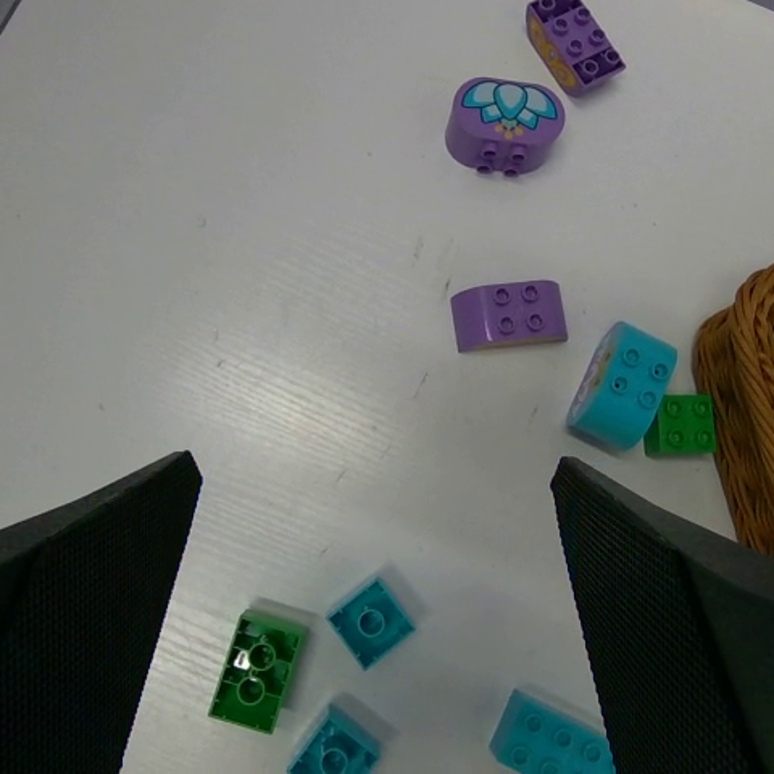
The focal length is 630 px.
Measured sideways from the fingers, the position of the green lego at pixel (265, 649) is 5.8 cm left.
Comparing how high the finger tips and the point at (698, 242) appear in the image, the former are lower.
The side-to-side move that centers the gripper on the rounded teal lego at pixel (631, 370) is 12.2 cm right.
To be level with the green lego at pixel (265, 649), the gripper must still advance 1.5 cm.
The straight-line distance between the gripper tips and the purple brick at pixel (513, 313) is 20.8 cm.
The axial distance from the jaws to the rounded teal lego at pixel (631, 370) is 13.1 cm.
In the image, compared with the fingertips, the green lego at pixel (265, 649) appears lower.
